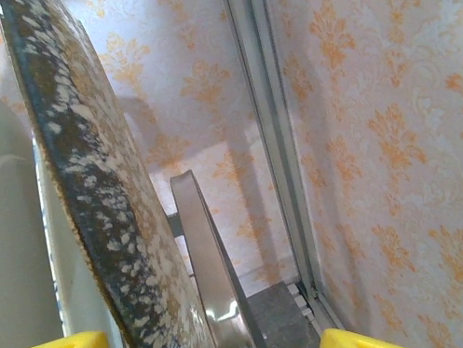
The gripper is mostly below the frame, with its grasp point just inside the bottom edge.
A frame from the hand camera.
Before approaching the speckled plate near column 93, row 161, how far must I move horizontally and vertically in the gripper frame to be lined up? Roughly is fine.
The gripper should go 3 cm left and 4 cm up.
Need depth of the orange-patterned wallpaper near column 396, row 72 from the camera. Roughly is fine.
Roughly 22 cm.
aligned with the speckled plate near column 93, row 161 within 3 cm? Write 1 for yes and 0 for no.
0
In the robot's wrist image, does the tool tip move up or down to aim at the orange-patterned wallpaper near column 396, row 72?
Up, toward the orange-patterned wallpaper near column 396, row 72.
